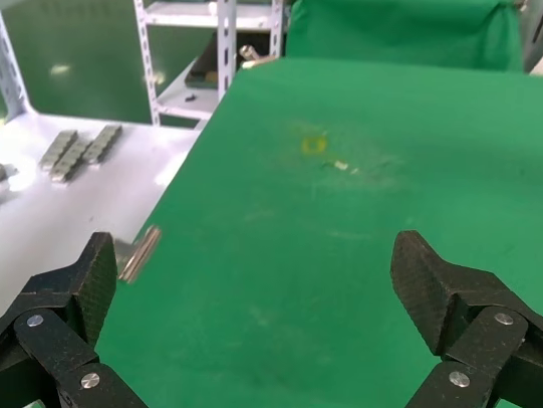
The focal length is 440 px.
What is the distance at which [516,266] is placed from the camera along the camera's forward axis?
45.3cm

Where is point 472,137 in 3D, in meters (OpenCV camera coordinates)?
(0.273, -0.091, 0.636)

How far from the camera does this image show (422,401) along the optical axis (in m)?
0.083

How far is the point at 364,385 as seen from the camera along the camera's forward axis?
0.344 m

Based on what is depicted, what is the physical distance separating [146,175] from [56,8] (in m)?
3.966

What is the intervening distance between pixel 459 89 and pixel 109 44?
121.85 inches

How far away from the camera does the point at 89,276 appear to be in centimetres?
12.4

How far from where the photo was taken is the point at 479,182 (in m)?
0.559

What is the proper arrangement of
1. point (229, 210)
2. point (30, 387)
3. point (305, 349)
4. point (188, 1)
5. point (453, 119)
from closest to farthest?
point (30, 387)
point (305, 349)
point (229, 210)
point (453, 119)
point (188, 1)

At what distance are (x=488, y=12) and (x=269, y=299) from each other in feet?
3.841

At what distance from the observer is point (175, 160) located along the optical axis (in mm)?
792

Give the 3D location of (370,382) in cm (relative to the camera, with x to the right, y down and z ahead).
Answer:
(7.6, 13.9, 34.7)

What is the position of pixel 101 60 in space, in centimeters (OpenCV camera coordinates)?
(-120.0, -101.2, 299.0)

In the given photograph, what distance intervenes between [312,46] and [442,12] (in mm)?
354

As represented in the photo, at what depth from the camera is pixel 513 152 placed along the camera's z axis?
2.011 ft

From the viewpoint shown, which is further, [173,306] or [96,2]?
[96,2]

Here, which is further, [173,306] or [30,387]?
[173,306]

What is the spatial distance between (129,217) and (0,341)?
59.1 centimetres

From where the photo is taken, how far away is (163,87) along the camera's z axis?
2651mm

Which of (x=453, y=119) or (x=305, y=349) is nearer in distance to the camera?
(x=305, y=349)

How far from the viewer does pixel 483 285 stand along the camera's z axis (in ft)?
0.420

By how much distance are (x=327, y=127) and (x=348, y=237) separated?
0.227 metres

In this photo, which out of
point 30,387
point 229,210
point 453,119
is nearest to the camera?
point 30,387
